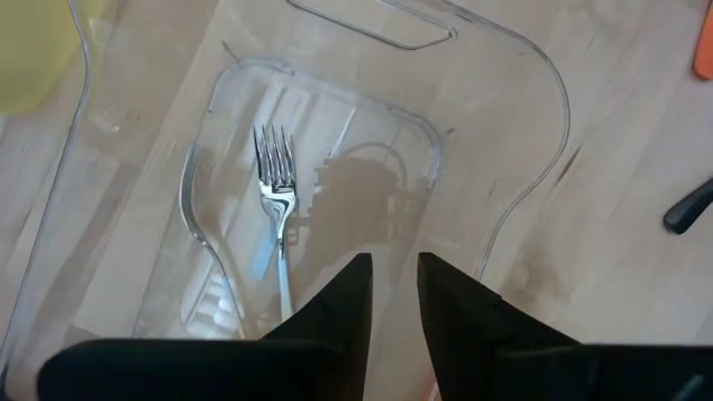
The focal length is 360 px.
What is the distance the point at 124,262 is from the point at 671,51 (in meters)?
0.369

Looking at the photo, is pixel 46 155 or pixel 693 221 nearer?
pixel 46 155

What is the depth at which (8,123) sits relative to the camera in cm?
20.9

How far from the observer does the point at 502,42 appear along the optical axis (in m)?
0.222

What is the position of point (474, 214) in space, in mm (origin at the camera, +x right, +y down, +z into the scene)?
(73, 6, 230)

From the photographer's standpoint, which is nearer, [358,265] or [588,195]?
[358,265]

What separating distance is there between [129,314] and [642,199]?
33.8cm

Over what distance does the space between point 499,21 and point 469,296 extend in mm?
206

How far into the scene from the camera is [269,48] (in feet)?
0.703

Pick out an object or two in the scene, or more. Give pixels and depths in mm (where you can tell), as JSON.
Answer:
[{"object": "shiny silver fork", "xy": [274, 195], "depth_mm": 221}, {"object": "clear tray", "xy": [489, 212]}]

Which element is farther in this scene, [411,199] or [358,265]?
[411,199]

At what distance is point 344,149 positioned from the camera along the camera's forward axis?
0.221 meters

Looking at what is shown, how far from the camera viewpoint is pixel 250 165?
0.219m

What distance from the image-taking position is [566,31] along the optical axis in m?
0.224

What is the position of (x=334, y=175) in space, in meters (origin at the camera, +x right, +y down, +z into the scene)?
(-0.015, -0.018, 0.222)

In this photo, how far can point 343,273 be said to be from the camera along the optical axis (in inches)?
3.45

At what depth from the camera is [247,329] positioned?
227 mm

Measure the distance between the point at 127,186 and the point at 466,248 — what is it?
0.213 metres
